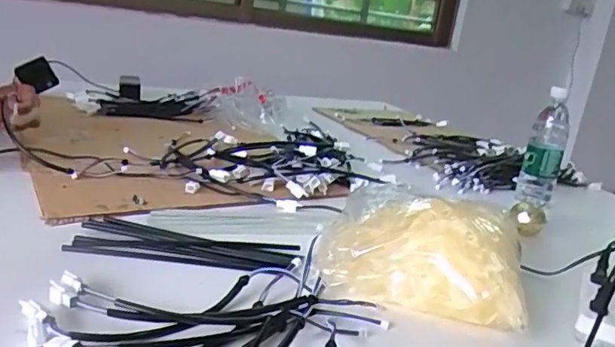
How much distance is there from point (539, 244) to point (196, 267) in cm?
56.1

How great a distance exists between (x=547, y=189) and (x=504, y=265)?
530 mm

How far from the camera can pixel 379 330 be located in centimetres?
54.0

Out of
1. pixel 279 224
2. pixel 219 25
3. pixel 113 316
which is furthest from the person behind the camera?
pixel 219 25

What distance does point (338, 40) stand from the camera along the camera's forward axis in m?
2.84

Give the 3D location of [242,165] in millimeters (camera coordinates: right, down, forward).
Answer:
(-117, -14, 943)

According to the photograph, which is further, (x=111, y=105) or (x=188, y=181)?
(x=111, y=105)

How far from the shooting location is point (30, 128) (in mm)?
963

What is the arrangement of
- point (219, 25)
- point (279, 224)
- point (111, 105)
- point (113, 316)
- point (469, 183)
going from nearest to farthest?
point (113, 316), point (279, 224), point (469, 183), point (111, 105), point (219, 25)

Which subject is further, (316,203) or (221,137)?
(221,137)

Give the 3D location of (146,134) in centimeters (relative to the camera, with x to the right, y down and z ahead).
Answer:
(-36.0, -8.7, 118.0)

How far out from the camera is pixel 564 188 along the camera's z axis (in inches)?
47.37

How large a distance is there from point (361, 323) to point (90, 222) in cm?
37.0

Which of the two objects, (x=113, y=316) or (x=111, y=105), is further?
(x=111, y=105)

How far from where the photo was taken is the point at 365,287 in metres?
0.60

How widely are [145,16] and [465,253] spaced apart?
5.711 ft

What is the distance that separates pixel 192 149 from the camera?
1.05m

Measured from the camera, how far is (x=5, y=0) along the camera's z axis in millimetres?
1950

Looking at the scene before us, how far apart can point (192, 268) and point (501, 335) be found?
13.86 inches

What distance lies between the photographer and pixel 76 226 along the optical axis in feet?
2.19

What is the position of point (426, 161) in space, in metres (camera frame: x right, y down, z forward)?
(0.273, -0.028, 1.204)

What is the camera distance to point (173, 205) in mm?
782

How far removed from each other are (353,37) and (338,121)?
4.734ft
